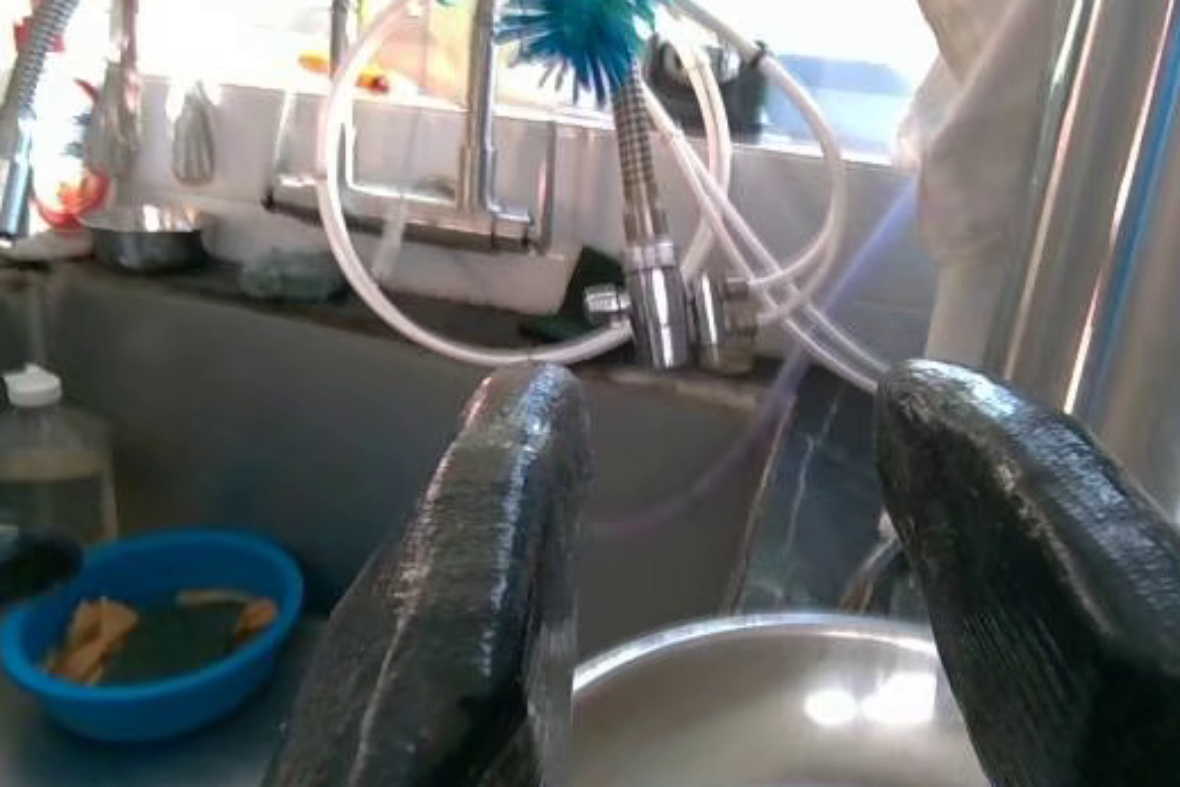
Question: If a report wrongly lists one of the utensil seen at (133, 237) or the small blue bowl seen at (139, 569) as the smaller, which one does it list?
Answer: the small blue bowl

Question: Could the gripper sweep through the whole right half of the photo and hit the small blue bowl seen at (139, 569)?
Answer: no

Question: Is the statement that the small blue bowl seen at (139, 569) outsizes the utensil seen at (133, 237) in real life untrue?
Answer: no

